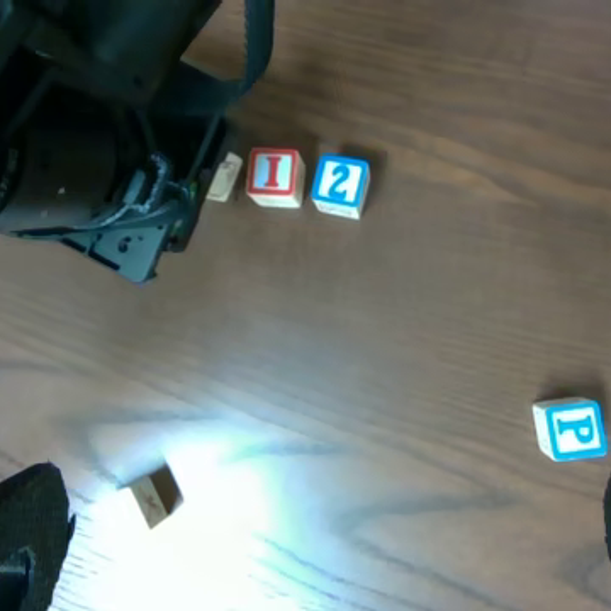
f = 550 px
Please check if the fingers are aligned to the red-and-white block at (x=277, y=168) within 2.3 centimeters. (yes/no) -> No
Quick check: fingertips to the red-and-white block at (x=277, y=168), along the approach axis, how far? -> ~0.272 meters
